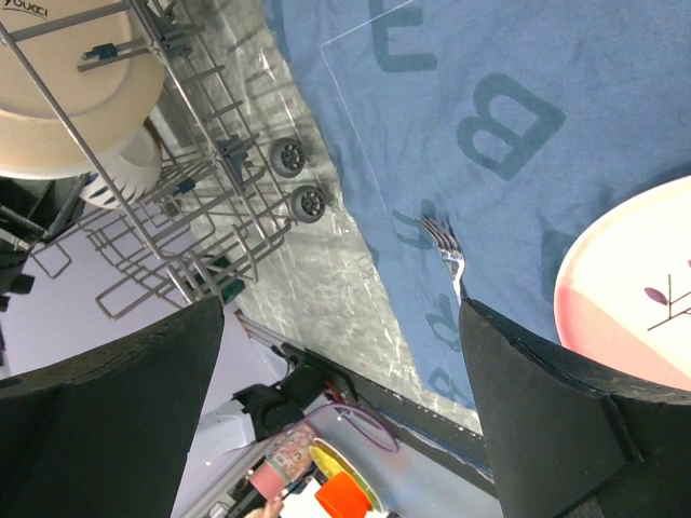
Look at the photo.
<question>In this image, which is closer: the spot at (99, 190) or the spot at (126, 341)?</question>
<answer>spot at (126, 341)</answer>
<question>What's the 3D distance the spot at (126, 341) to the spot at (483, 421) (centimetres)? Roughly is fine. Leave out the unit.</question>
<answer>10</answer>
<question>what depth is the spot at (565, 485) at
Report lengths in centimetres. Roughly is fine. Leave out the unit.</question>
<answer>7</answer>
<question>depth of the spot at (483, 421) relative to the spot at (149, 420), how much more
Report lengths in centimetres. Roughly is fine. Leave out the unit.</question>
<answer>2</answer>
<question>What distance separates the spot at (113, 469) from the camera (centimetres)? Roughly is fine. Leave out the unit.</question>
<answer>8</answer>
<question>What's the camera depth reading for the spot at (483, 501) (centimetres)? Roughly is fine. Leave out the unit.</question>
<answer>55</answer>
